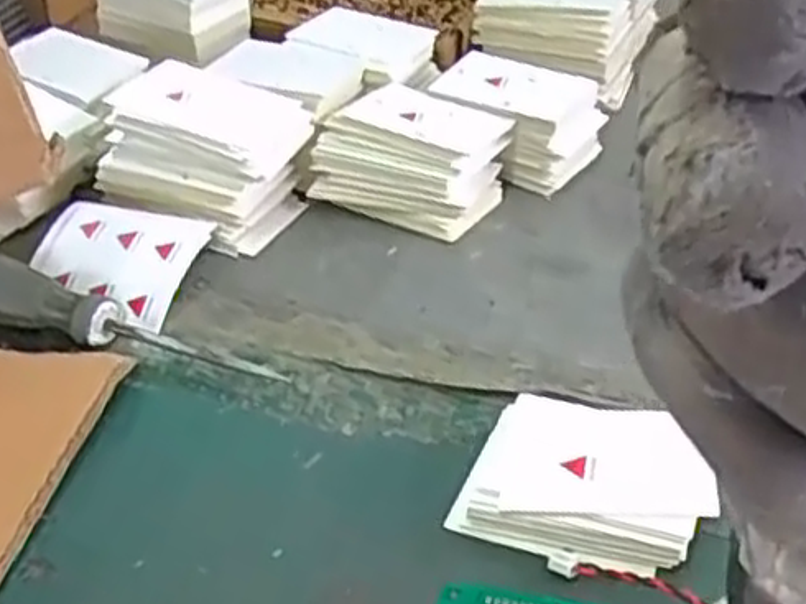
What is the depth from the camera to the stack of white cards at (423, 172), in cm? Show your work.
Edge pixels: (318, 133), (502, 193)
True size across the line of sight ≈ 10.8 cm
Size in pixels = √((502 − 318)² + (193 − 133)²) = 194 px
Focal length ≈ 1050 px
Depth = focal length × true size / size in pixels = 1050 × 10.8 / 194 = 58.5 cm
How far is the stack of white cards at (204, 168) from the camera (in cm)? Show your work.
Edge pixels: (106, 120), (296, 185)
True size across the line of sight ≈ 10.9 cm
Size in pixels = √((296 − 106)² + (185 − 120)²) = 201 px
Depth = focal length × true size / size in pixels = 1050 × 10.9 / 201 = 56.9 cm
